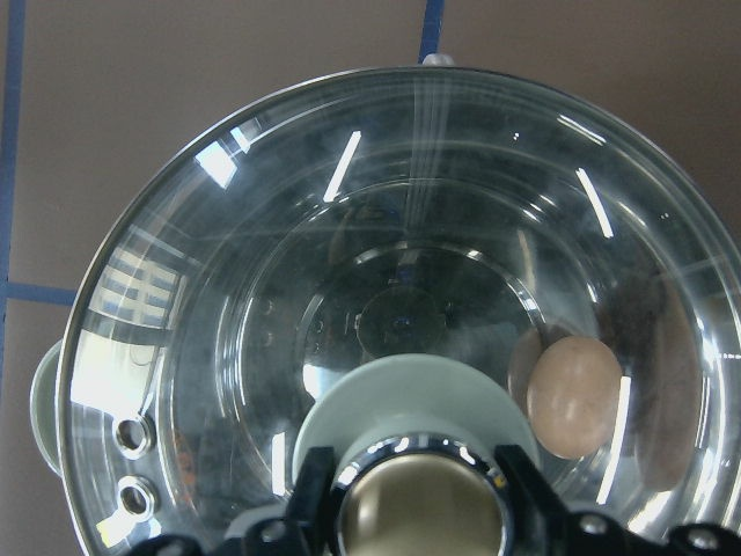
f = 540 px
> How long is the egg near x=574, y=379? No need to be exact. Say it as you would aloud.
Fifty-six millimetres.
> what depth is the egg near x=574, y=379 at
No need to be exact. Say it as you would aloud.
Two hundred thirty-eight millimetres.
